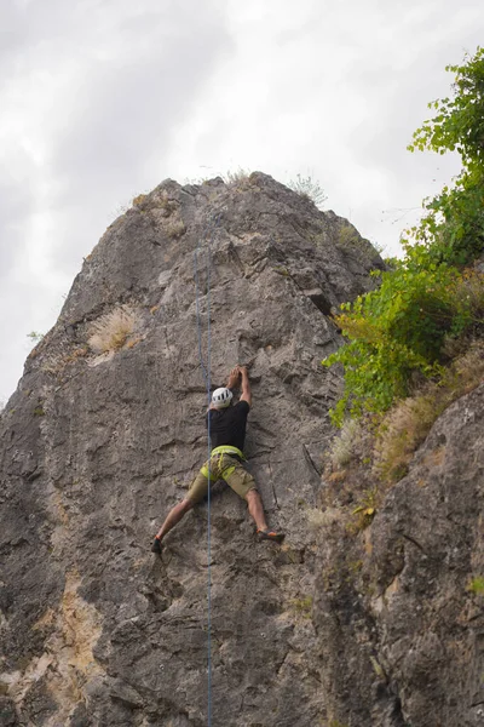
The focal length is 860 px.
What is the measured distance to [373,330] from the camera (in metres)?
9.05

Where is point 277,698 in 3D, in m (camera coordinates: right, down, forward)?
(0.39, 3.66, 9.45)

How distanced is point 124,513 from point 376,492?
14.3 feet

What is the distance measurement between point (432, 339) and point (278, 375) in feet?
9.28

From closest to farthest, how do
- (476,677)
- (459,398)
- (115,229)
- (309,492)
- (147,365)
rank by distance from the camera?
1. (476,677)
2. (459,398)
3. (309,492)
4. (147,365)
5. (115,229)

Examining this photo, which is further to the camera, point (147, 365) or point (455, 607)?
point (147, 365)

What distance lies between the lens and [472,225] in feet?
34.1

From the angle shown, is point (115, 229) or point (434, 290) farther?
point (115, 229)

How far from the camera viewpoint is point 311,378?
1130cm

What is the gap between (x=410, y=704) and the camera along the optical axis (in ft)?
23.3

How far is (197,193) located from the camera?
1510 cm

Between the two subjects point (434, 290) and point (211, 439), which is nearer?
point (434, 290)

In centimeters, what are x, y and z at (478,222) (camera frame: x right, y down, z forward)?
(283, -168, 1031)

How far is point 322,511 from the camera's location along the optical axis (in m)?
8.92

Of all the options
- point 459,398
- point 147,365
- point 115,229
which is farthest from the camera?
point 115,229

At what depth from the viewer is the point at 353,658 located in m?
7.82

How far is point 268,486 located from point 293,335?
2191 mm

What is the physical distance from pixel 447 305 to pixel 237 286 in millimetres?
4235

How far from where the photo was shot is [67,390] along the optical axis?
1298 centimetres

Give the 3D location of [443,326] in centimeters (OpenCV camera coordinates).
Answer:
(213, -39, 913)

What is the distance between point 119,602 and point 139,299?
492 cm

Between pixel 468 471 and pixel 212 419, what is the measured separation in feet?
14.9

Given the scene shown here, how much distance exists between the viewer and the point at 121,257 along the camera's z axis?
1432 centimetres
